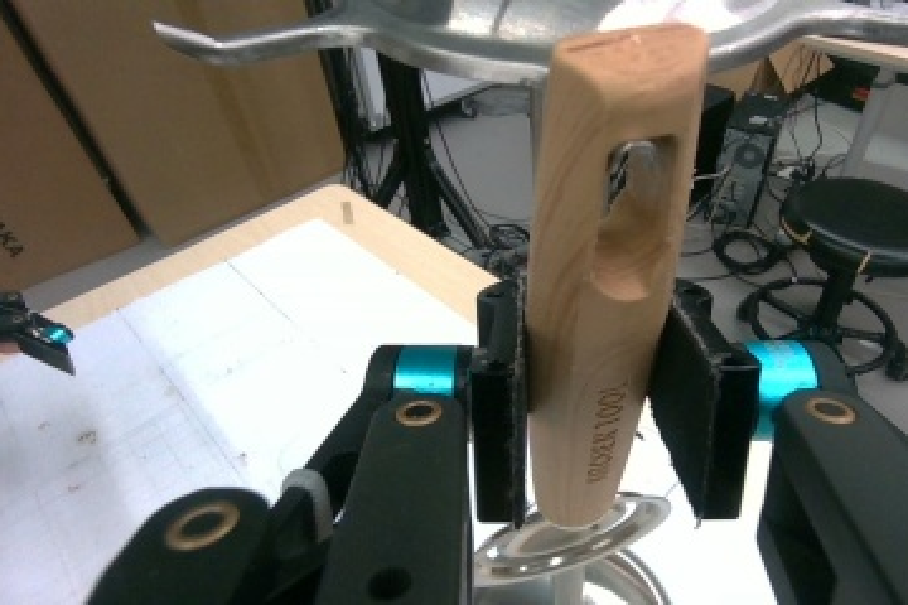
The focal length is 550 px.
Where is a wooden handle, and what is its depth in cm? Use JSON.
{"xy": [624, 99], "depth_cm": 6.7}
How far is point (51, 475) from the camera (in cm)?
47.2
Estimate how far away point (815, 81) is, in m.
2.628
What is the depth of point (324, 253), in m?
0.704
